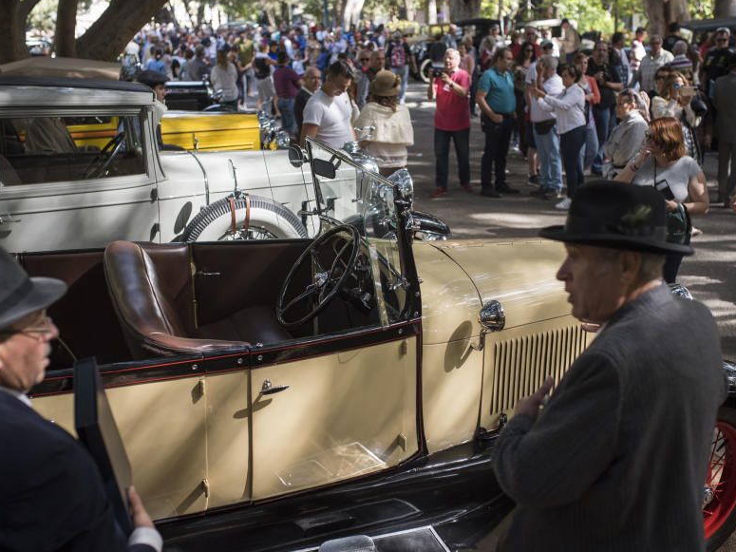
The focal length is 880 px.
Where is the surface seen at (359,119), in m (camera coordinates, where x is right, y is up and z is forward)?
(-0.08, 1.52, 8.52)

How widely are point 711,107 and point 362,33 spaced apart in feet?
85.8

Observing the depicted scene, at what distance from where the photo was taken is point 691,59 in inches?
552

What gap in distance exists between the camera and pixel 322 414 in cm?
335

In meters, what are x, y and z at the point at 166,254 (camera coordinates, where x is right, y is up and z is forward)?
(-0.97, 0.11, 4.24)

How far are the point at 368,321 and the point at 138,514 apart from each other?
178 cm

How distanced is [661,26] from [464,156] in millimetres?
11505

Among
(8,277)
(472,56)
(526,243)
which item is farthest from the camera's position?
(472,56)

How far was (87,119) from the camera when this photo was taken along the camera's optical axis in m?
6.70

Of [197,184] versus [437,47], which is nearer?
[197,184]

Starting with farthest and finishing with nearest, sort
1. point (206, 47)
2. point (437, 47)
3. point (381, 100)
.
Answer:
1. point (206, 47)
2. point (437, 47)
3. point (381, 100)

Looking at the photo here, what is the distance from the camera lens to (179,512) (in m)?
3.25

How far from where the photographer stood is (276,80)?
14.6 m

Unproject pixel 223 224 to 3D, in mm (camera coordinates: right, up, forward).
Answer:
(-1104, 392, 6696)

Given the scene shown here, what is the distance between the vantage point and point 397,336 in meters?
3.42

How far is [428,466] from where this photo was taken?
11.7 ft

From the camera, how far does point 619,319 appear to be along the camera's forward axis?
6.37ft

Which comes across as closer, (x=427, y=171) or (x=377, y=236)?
(x=377, y=236)

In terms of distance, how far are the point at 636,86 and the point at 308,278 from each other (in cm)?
1105

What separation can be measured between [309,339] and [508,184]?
861 cm

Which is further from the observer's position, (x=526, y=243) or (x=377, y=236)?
(x=526, y=243)

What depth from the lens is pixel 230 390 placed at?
317 cm

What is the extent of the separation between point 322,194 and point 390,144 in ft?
12.6
